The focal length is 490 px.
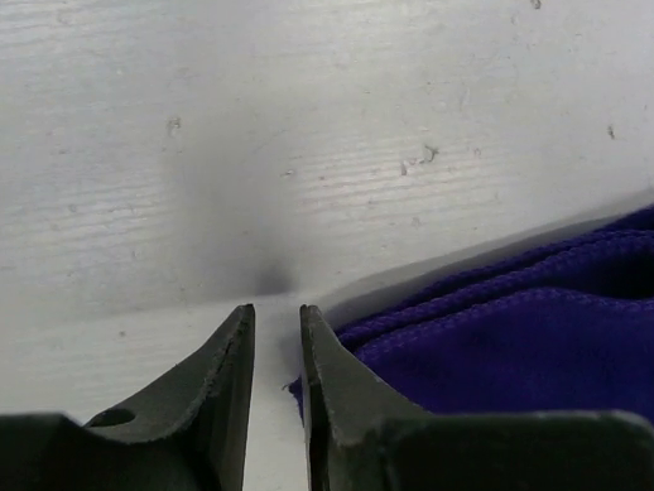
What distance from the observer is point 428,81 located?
13.8 cm

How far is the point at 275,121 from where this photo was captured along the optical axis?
13.6cm

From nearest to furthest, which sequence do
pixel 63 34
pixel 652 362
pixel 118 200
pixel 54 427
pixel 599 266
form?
pixel 54 427 < pixel 63 34 < pixel 118 200 < pixel 599 266 < pixel 652 362

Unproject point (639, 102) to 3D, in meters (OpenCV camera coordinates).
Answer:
(0.096, -0.044, 0.153)

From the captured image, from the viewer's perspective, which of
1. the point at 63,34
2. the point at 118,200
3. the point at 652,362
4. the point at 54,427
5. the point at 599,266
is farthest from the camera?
the point at 652,362

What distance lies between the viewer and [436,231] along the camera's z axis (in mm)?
161

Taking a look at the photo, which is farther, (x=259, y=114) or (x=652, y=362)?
(x=652, y=362)

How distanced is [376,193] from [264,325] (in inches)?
2.28

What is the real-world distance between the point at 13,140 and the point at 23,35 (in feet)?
0.090

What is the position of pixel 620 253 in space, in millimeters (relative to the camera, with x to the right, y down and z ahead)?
(93, 2, 160)

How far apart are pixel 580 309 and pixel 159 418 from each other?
0.143 meters

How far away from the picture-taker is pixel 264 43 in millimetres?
126

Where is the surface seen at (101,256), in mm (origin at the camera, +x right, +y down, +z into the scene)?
(-68, 3, 145)

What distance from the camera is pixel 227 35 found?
0.405 feet

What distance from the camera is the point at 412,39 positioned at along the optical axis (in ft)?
0.433

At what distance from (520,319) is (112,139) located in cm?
13.9

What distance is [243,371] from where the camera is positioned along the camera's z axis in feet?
0.351

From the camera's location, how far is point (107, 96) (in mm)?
125

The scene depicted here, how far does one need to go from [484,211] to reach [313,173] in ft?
0.190

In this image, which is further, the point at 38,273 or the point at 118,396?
the point at 118,396

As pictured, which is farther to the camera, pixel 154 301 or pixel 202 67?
pixel 154 301

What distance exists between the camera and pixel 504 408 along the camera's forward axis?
0.189 m
